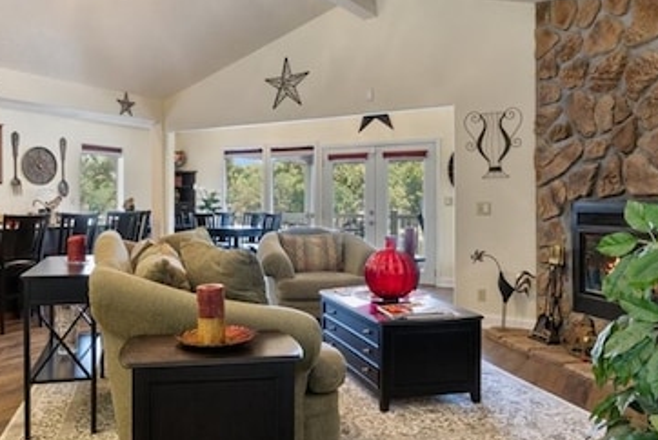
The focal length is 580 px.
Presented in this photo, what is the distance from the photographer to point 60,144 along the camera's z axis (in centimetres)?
786

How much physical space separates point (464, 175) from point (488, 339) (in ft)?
5.05

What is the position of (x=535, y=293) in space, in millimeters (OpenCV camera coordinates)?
(1805, 648, 5306)

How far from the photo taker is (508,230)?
17.8ft

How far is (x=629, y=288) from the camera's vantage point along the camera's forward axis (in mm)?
1484

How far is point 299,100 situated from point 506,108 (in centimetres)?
233

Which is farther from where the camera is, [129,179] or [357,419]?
[129,179]

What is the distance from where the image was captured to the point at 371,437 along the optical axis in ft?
9.66

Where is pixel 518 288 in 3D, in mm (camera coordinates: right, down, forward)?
(1684, 609, 5365)

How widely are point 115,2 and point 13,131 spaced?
3148 mm

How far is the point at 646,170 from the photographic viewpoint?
4.48m

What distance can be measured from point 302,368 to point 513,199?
11.5 ft

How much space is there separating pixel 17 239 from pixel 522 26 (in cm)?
492

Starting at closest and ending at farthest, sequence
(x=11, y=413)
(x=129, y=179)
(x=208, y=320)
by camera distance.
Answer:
1. (x=208, y=320)
2. (x=11, y=413)
3. (x=129, y=179)

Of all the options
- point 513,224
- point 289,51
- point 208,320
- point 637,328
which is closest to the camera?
point 637,328

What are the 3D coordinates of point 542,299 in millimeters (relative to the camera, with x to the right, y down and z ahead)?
(1802, 672, 5121)

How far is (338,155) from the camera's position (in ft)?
29.2

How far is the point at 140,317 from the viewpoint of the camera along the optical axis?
224cm

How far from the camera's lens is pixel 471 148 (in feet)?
18.3

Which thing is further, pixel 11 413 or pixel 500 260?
pixel 500 260

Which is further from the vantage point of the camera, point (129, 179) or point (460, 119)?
point (129, 179)

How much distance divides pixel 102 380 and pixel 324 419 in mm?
1767

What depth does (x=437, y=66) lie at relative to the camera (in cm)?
573
